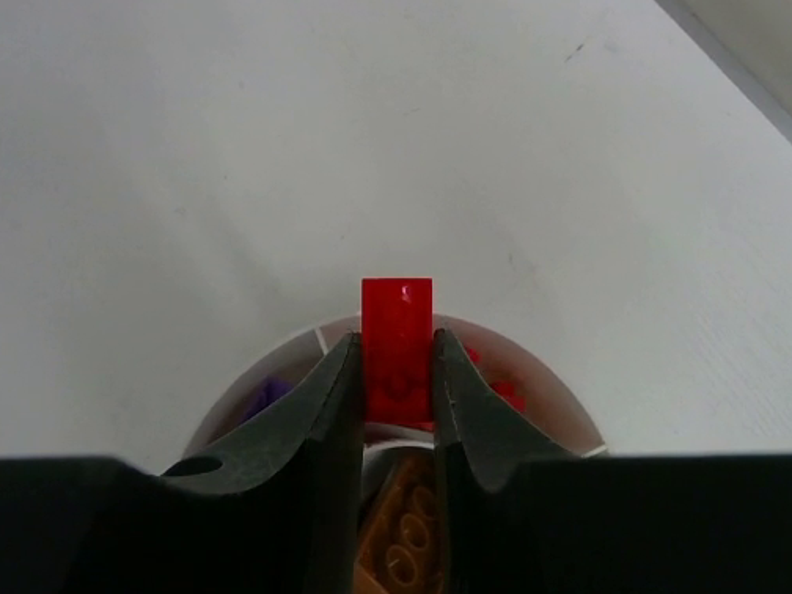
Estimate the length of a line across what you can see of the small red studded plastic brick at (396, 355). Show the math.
Actual span ~ 3.2 cm
Endpoints: (396, 278), (396, 423)
Apparent span = 423 - 278 = 145 px
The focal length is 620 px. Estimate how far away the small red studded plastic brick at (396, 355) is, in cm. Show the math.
Depth = focal length * actual span / apparent span = 620 * 3.2 / 145 = 13.7 cm
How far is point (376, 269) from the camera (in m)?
0.309
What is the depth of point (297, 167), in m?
0.319
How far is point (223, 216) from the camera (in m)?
0.308
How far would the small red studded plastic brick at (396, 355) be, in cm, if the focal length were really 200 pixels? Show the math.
Depth = focal length * actual span / apparent span = 200 * 3.2 / 145 = 4.4 cm
